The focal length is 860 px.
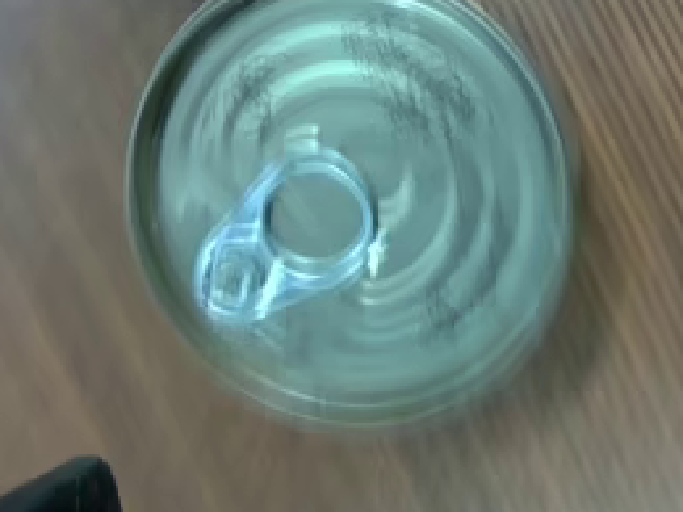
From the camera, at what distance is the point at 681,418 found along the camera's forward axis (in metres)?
0.164

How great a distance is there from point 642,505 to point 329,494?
6.8 centimetres

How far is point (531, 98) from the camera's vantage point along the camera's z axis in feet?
0.437

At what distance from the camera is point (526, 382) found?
17.4 centimetres

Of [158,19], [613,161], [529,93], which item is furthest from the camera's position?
[158,19]

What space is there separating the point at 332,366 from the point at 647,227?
2.58 inches

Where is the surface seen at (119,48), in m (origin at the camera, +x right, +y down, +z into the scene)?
(-0.045, -0.044, 0.191)

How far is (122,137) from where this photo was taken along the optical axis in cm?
19.5

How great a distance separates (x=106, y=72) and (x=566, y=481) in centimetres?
13.0

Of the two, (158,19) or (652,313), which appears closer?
(652,313)

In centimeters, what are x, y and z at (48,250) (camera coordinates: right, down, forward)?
(-6.2, -0.2, 20.6)

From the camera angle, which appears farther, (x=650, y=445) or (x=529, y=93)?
(x=650, y=445)

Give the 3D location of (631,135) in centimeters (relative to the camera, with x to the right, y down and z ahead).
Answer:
(5.6, -2.3, 15.7)

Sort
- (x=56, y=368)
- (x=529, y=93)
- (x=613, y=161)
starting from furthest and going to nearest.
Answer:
(x=56, y=368)
(x=613, y=161)
(x=529, y=93)

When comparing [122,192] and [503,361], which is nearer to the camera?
[503,361]

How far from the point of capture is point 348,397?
151mm

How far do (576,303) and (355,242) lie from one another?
51 millimetres

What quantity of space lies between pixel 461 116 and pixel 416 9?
19 millimetres

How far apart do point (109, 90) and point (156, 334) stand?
54 millimetres

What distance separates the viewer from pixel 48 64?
197 mm

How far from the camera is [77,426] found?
0.213m

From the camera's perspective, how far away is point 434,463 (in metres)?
0.185

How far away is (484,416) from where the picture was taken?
17.9 centimetres
